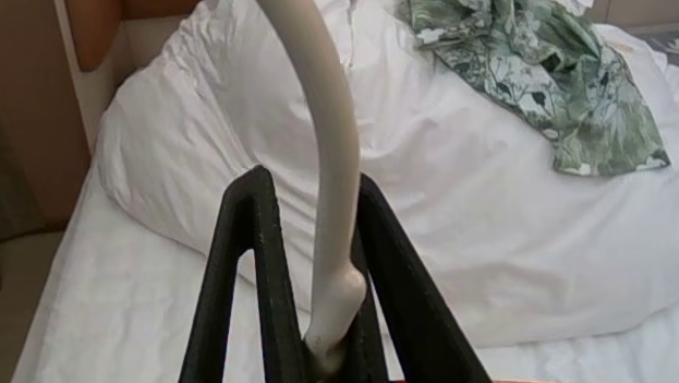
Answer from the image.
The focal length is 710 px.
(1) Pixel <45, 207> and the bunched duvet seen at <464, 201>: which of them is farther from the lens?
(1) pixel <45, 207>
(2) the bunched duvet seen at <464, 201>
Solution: (1)
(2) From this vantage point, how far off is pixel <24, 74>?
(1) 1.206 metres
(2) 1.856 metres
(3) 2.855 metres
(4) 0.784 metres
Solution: (2)
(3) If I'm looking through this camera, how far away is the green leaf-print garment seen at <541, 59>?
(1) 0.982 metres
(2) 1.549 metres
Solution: (1)
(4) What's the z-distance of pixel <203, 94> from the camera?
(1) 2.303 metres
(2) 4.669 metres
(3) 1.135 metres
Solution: (3)
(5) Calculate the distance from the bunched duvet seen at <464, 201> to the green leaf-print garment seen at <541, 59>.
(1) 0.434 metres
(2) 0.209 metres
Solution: (2)
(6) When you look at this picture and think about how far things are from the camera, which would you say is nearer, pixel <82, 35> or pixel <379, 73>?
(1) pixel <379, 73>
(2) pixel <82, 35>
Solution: (1)
